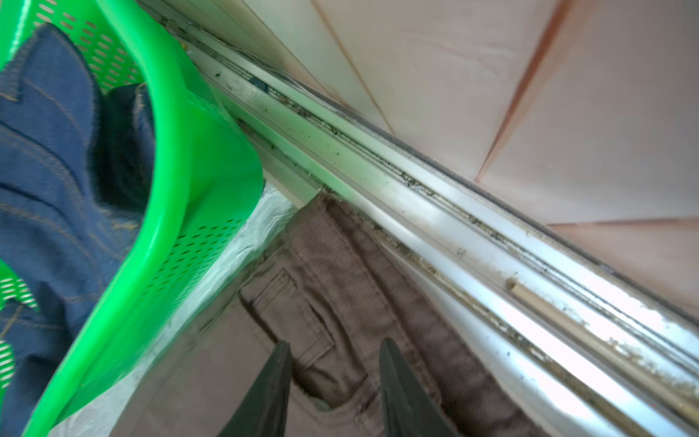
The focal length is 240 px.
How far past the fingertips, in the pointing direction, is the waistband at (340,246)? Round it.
3 inches.

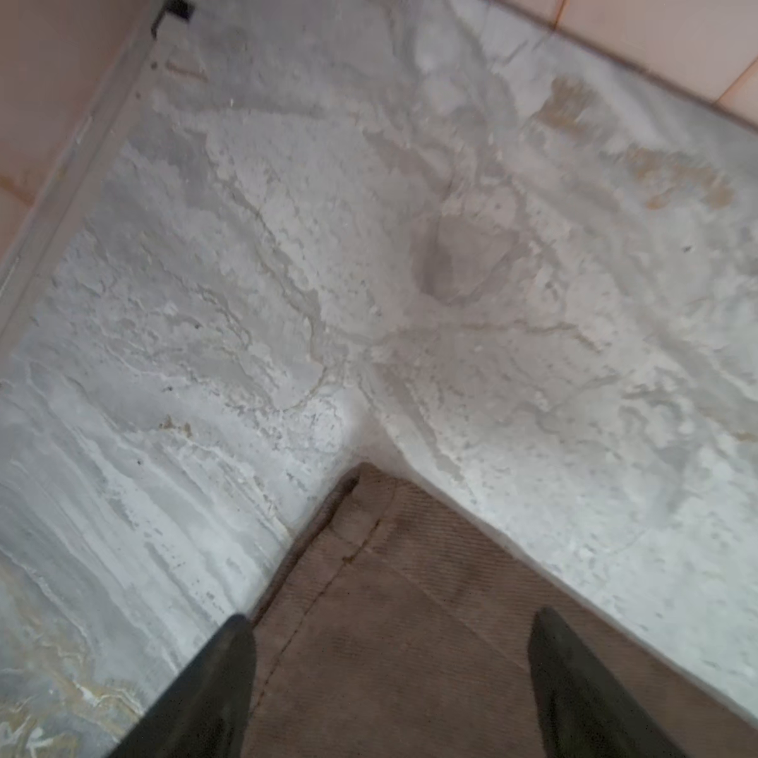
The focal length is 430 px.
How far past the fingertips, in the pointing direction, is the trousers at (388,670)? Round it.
1 inch.

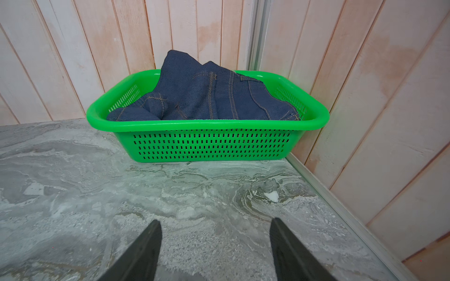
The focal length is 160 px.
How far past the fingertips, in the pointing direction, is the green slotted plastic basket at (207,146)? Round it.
6 inches.

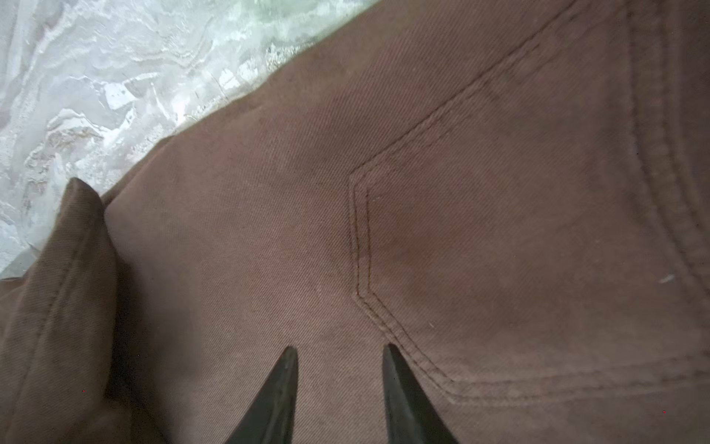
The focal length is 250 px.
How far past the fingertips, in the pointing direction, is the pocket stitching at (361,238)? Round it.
2 inches.

